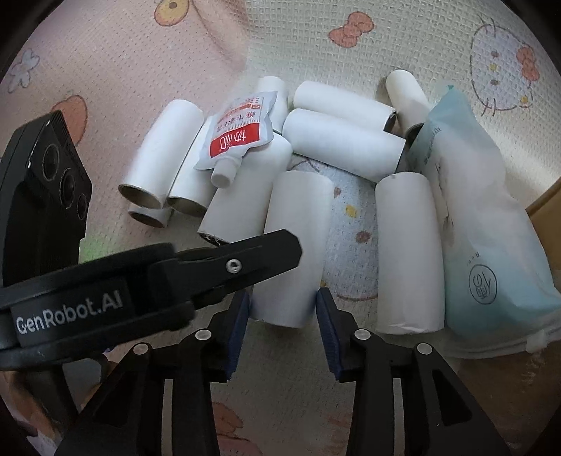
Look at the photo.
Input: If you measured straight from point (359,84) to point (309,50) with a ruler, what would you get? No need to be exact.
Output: 8 centimeters
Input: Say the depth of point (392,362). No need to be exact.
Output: 6 centimeters
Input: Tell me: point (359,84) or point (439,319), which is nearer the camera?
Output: point (439,319)
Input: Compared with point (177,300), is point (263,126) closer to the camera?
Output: no
